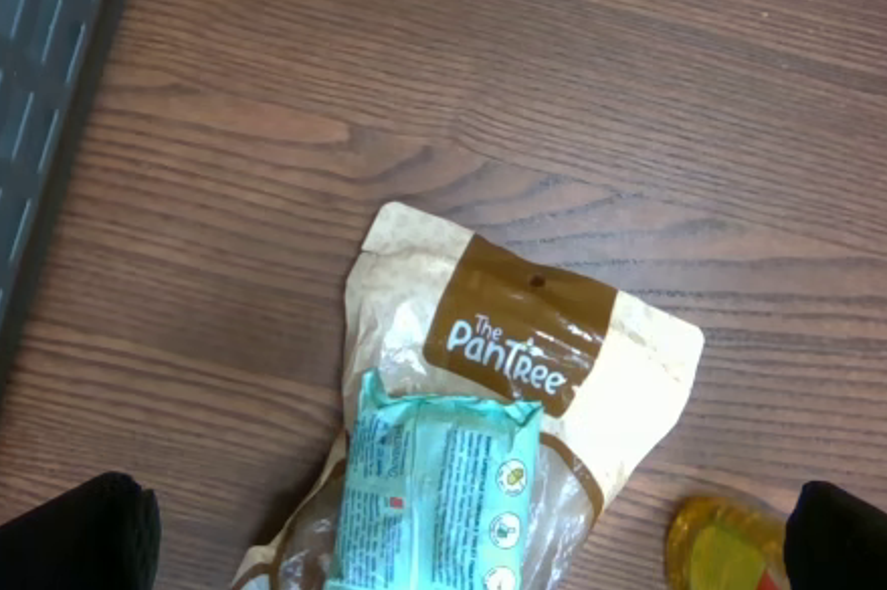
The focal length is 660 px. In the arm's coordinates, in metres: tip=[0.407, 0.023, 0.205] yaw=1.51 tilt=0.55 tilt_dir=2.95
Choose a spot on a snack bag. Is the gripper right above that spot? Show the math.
Snack bag: pixel (473, 322)
Going straight down, the gripper lands at: (426, 407)
Error right in the picture ≈ 0.019 m
Error up in the picture ≈ 0.033 m
Picture right, in the arm's axes = (cos(yaw), sin(yaw)) = (cos(1.51), sin(1.51)) = (0.061, 0.998)
Picture up, in the arm's axes = (-sin(yaw), cos(yaw)) = (-0.998, 0.061)
Move = error right × picture right + error up × picture up = 0.019 × (0.061, 0.998) + 0.033 × (-0.998, 0.061) = (-0.032, 0.021) m
Target = tip + move = (0.407, 0.023) + (-0.032, 0.021) = (0.375, 0.044) m
Distance to move = √((-0.032)² + 0.021²) = 0.038 m
Lined up (within 0.02 m)? 0.038 ≥ 0.02, so no
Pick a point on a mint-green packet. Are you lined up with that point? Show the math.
Mint-green packet: pixel (425, 574)
Going straight down, the gripper lands at: (426, 407)
Error right in the picture ≈ 0.000 m
Error up in the picture ≈ -0.062 m
Picture right, in the arm's axes = (cos(yaw), sin(yaw)) = (cos(1.51), sin(1.51)) = (0.061, 0.998)
Picture up, in the arm's axes = (-sin(yaw), cos(yaw)) = (-0.998, 0.061)
Move = error right × picture right + error up × picture up = 0.000 × (0.061, 0.998) + (-0.062) × (-0.998, 0.061) = (0.062, -0.004) m
Target = tip + move = (0.407, 0.023) + (0.062, -0.004) = (0.469, 0.019) m
Distance to move = √(0.062² + (-0.004)²) = 0.062 m
Lined up (within 0.02 m)? 0.062 ≥ 0.02, so no
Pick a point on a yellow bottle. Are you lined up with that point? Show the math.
Yellow bottle: pixel (726, 568)
Going straight down, the gripper lands at: (426, 407)
Error right in the picture ≈ 0.117 m
Error up in the picture ≈ -0.062 m
Picture right, in the arm's axes = (cos(yaw), sin(yaw)) = (cos(1.51), sin(1.51)) = (0.061, 0.998)
Picture up, in the arm's axes = (-sin(yaw), cos(yaw)) = (-0.998, 0.061)
Move = error right × picture right + error up × picture up = 0.117 × (0.061, 0.998) + (-0.062) × (-0.998, 0.061) = (0.069, 0.113) m
Target = tip + move = (0.407, 0.023) + (0.069, 0.113) = (0.476, 0.136) m
Distance to move = √(0.069² + 0.113²) = 0.132 m
Lined up (within 0.02 m)? 0.132 ≥ 0.02, so no
